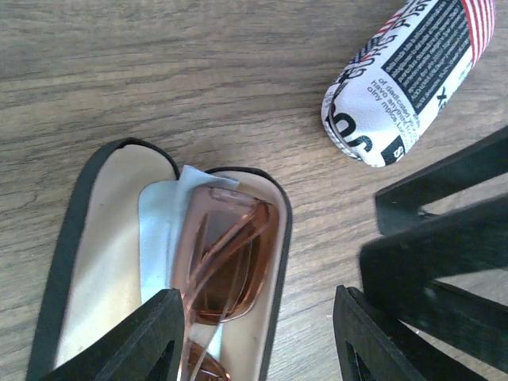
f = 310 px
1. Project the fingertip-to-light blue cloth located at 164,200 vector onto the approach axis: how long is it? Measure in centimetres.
6.9 cm.
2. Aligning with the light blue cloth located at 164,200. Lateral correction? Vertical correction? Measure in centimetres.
4.7 cm to the left; 0.2 cm up.
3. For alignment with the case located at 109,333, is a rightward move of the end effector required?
No.
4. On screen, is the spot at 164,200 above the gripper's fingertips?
Yes.
